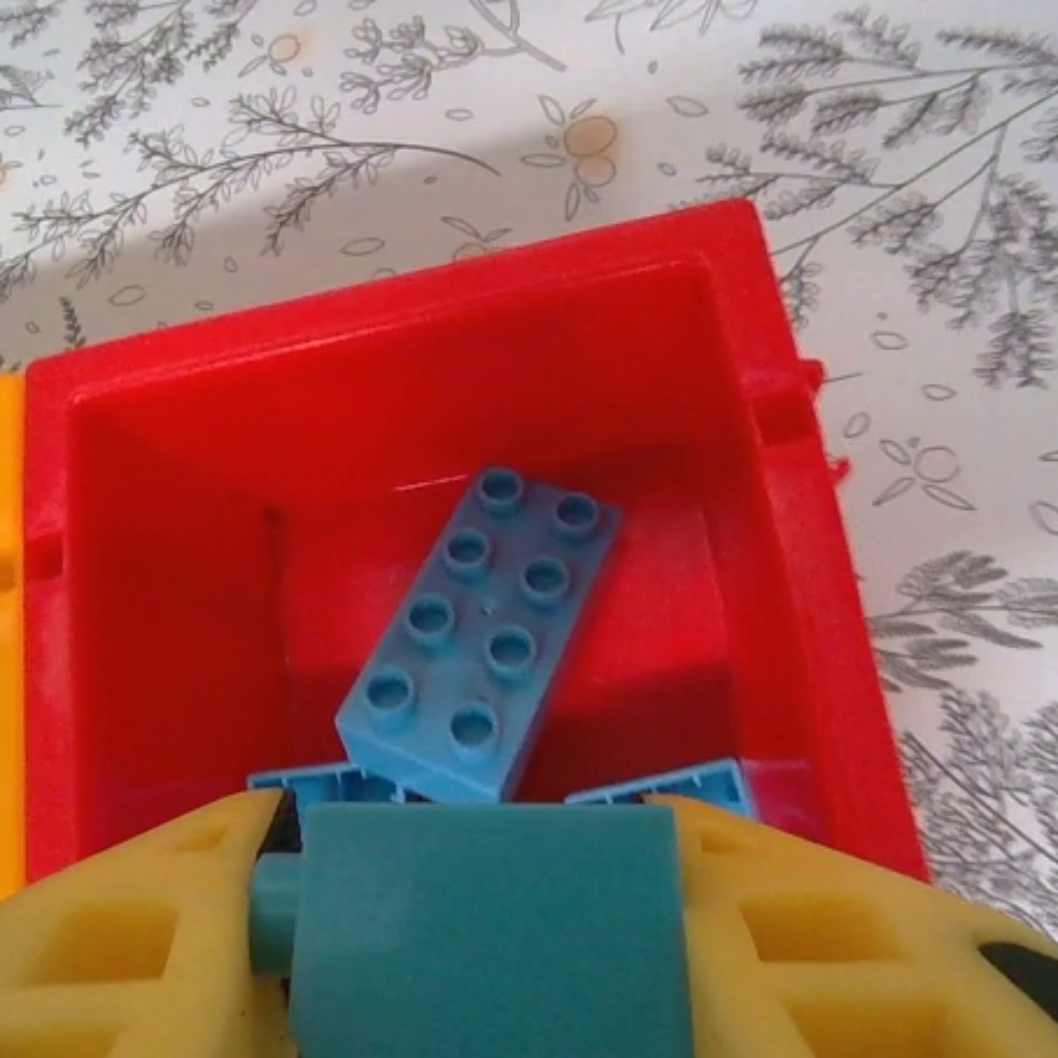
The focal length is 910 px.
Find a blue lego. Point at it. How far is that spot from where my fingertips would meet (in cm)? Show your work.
Where the fingertips would meet: pixel (468, 844), depth ≈ 9.3 cm
Blue lego: pixel (441, 714), depth ≈ 15.9 cm
Forward = object depth - fingertip depth = 15.9 - 9.3 = 6.6 cm
Right of the fingertips ≈ -0.4 cm
Down from the fingertips ≈ 0.2 cm
Distance = √(forward² + right² + down²) = √(6.6² + (-0.4)² + 0.2²) = 6.6 cm
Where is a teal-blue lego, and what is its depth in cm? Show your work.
Position in the image: (513, 930)
Opposite edges: (273, 930), (683, 930)
Apparent span = 683 - 273 = 410 px
True span ≈ 3.1 cm
Distance = focal length × true span / apparent span = 910 × 3.1 / 410 = 6.9 cm
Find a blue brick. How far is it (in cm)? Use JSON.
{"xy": [339, 779], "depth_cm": 17.5}
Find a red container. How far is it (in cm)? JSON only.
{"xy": [245, 481], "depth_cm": 18.4}
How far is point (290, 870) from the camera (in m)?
0.075
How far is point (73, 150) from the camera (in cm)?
26.3
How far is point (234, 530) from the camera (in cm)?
19.1
